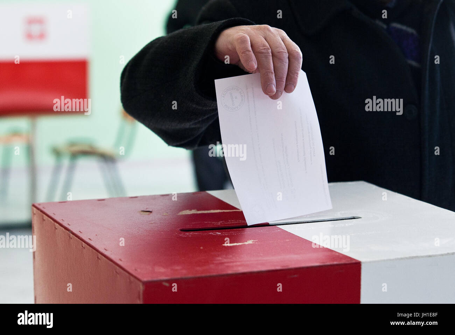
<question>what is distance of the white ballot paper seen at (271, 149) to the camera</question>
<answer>129 centimeters</answer>
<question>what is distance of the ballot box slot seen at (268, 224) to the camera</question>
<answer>128 centimeters</answer>
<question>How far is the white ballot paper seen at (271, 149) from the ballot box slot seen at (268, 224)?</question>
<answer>11 centimeters</answer>
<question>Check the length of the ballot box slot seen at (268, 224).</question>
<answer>27 centimeters</answer>
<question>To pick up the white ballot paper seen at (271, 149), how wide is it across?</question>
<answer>15 centimeters</answer>
